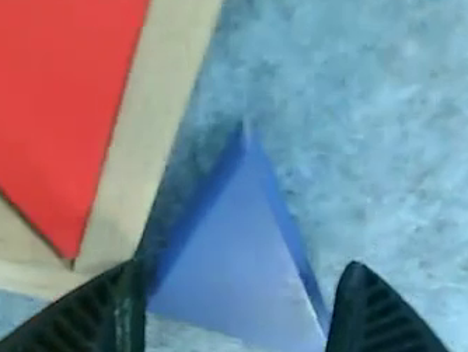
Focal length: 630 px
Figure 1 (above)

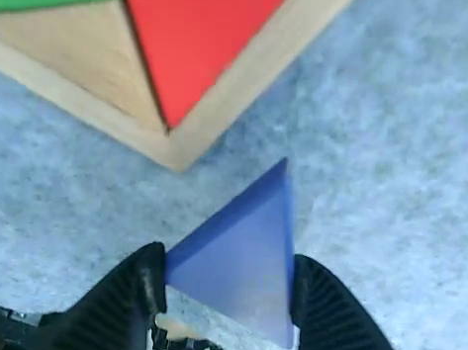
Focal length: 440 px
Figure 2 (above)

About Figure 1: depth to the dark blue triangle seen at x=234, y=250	4.5 in
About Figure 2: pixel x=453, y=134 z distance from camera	4.3 in
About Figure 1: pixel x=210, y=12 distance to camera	3.4 in
